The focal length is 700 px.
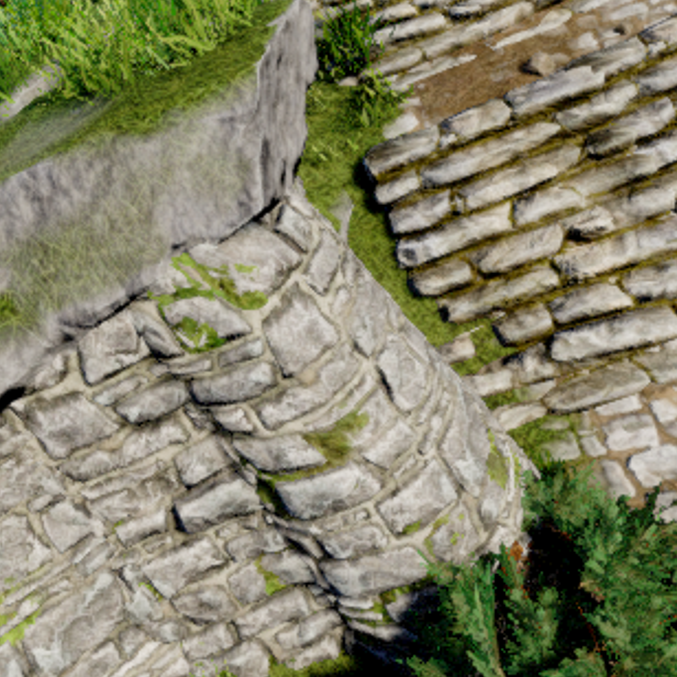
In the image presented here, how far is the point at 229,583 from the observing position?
17.9 feet

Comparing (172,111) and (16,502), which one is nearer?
(172,111)

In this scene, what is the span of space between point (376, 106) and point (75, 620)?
233 inches

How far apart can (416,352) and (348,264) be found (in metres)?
0.84

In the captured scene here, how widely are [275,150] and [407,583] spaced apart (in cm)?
308

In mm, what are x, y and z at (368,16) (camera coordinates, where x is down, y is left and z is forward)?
(-4173, -379, 8600)

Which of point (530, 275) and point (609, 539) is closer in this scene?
point (609, 539)

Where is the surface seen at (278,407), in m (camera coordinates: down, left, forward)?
(0.40, 0.40, 4.54)

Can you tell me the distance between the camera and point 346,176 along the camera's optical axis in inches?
317

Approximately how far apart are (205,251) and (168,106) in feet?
3.19

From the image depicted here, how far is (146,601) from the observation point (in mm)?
5372

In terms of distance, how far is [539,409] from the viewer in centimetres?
679

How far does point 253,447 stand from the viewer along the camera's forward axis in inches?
185

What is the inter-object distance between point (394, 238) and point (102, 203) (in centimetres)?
402

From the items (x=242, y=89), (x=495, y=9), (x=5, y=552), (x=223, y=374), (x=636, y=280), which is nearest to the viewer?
(x=242, y=89)

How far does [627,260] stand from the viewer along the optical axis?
690cm

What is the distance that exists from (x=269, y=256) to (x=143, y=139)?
1080mm

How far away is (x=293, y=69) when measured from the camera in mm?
5027

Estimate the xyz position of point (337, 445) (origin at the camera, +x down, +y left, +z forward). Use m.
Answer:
(0.64, 0.04, 4.75)

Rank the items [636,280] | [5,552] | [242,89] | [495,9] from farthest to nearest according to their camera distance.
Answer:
[495,9]
[636,280]
[5,552]
[242,89]

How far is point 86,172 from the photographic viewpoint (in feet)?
13.9

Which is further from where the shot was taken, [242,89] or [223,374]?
[223,374]

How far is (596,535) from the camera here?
501 centimetres
